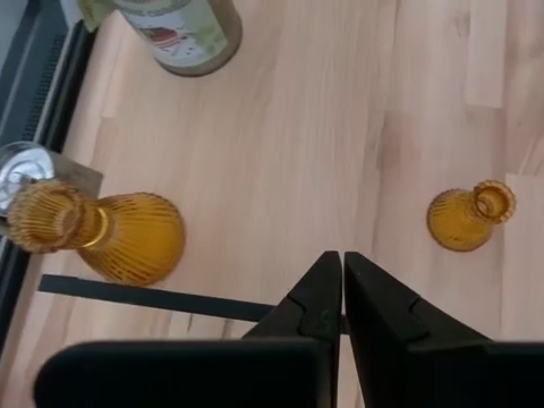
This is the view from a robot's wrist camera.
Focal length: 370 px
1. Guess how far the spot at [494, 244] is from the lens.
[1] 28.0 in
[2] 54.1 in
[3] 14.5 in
3
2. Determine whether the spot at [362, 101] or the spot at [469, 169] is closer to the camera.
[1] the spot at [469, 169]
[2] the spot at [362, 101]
2
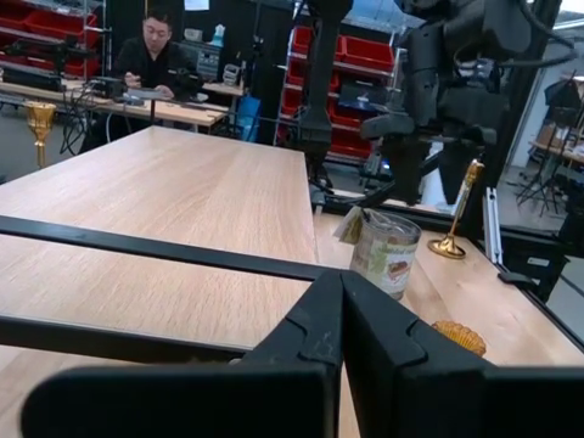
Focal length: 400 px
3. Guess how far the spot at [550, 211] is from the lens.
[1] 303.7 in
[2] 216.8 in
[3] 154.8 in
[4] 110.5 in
3
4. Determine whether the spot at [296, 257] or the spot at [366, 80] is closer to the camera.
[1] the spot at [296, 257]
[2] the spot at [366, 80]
1
